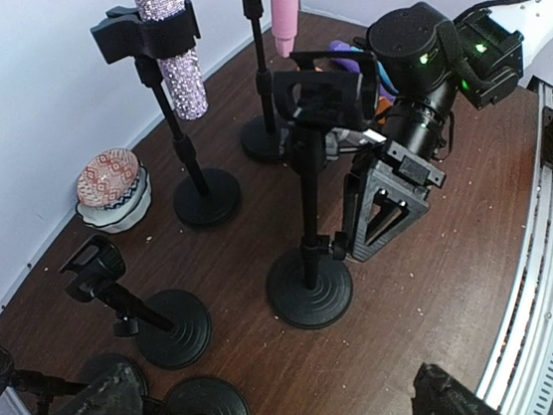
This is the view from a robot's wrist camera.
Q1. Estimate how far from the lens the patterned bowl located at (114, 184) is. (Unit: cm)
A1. 54.3

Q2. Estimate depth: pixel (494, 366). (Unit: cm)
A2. 35.1

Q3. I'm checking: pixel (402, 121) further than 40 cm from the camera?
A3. No.

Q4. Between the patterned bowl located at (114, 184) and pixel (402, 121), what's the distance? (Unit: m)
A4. 0.476

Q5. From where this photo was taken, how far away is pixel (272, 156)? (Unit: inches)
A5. 21.7

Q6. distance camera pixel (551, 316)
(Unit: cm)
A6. 36.3

